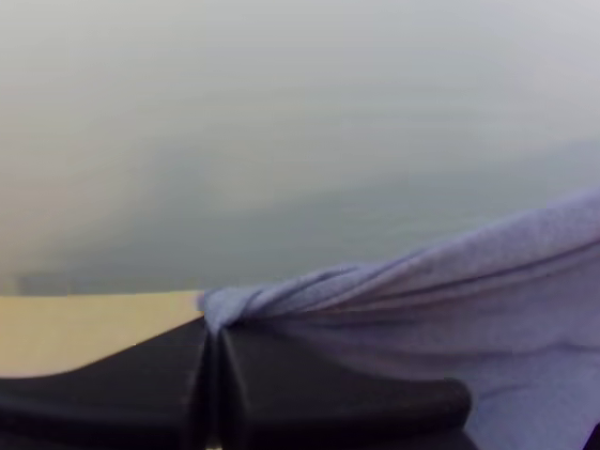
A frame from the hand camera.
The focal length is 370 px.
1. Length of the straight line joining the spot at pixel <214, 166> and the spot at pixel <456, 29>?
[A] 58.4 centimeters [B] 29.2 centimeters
B
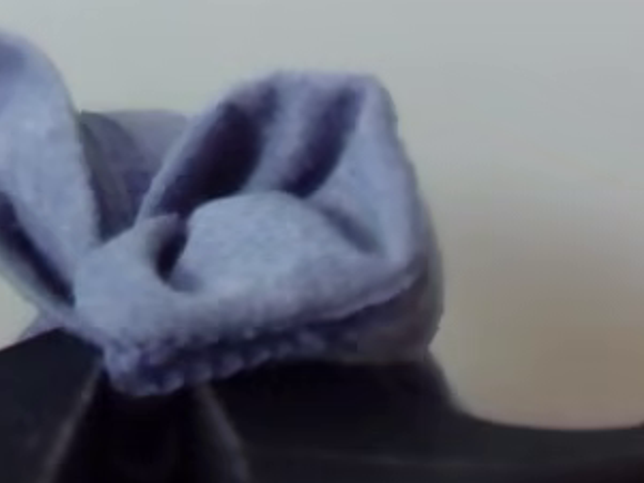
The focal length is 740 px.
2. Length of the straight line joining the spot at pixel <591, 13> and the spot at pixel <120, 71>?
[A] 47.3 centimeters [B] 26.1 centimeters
B
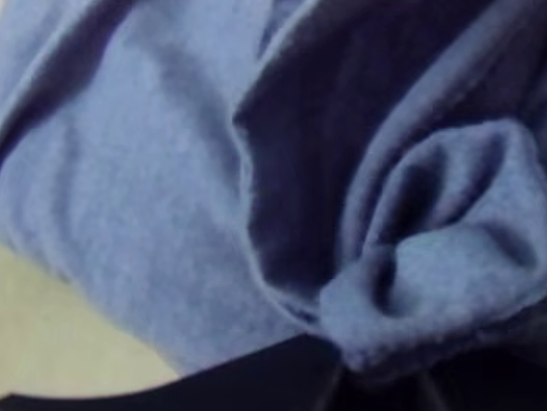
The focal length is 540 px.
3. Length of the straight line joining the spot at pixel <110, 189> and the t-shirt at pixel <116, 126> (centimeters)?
1.8 centimeters
